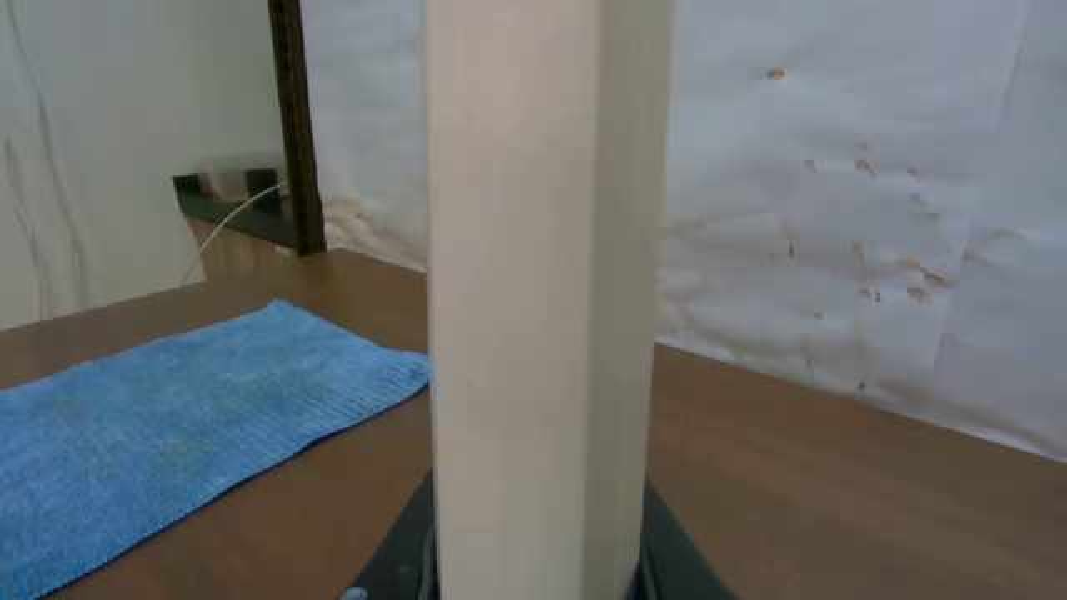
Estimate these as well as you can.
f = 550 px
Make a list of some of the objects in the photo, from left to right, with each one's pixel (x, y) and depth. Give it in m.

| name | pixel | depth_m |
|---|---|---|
| white cable | [62, 187] | 1.260 |
| blue cloth | [97, 459] | 0.383 |
| dark framed mirror | [280, 205] | 1.234 |

